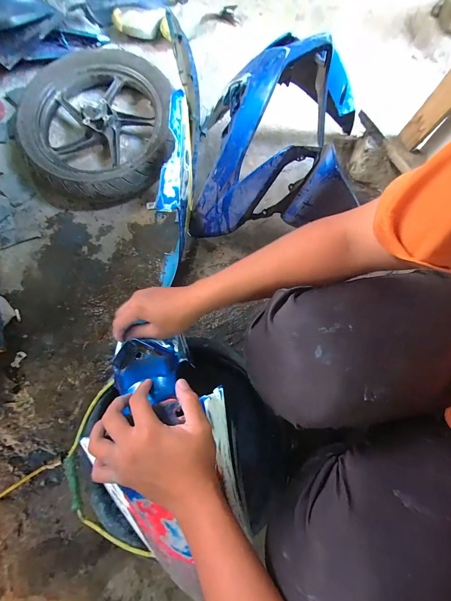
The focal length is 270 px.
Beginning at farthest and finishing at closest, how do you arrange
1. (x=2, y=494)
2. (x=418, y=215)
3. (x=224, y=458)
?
1. (x=2, y=494)
2. (x=224, y=458)
3. (x=418, y=215)

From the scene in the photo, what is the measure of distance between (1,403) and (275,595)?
775mm

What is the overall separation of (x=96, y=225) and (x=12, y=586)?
2.920 ft

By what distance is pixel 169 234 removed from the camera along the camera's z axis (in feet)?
2.599

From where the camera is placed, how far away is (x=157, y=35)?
3.164ft

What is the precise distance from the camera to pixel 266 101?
48.9 centimetres

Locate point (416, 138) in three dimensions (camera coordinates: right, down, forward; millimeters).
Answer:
(480, -407, 679)

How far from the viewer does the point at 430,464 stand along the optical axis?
292 millimetres

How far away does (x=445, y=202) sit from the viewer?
0.220 m

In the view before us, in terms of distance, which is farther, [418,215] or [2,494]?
[2,494]

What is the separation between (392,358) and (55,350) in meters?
0.770

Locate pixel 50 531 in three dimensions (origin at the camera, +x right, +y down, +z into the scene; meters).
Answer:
(-0.404, 0.535, 0.627)

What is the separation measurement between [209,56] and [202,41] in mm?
51

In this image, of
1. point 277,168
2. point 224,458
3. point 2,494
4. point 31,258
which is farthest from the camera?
point 31,258

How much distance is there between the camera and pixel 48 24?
0.863 m

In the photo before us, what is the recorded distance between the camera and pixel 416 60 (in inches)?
37.57

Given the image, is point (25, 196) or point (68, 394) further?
point (25, 196)

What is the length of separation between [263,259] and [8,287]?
0.775 meters

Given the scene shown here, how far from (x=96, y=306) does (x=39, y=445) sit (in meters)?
0.371

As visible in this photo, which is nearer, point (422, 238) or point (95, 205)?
point (422, 238)

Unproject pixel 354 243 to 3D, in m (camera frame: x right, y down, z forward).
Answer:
(0.157, -0.069, 0.329)

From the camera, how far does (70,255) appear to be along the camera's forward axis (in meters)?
0.791

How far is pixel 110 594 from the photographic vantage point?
1.960 ft
